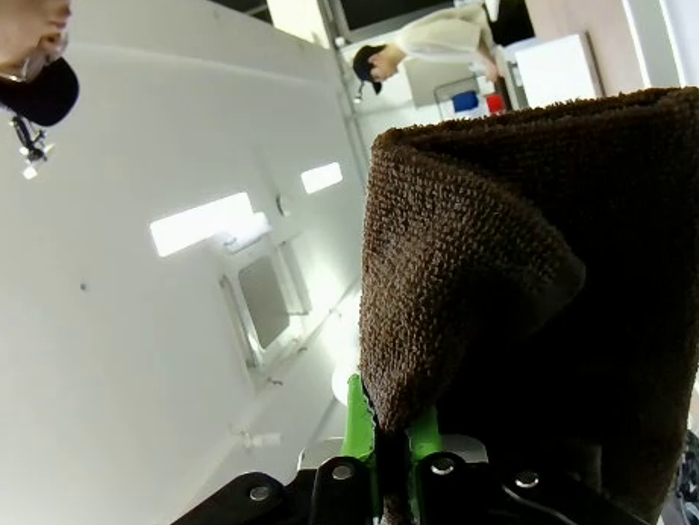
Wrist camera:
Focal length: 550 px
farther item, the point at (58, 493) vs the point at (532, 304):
the point at (58, 493)
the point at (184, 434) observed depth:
2.48 meters
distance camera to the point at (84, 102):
2.34 meters
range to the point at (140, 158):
2.68 meters
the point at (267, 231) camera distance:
3.77 meters
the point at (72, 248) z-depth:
2.12 meters
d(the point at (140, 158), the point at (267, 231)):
1.24 meters
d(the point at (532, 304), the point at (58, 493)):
2.14 meters
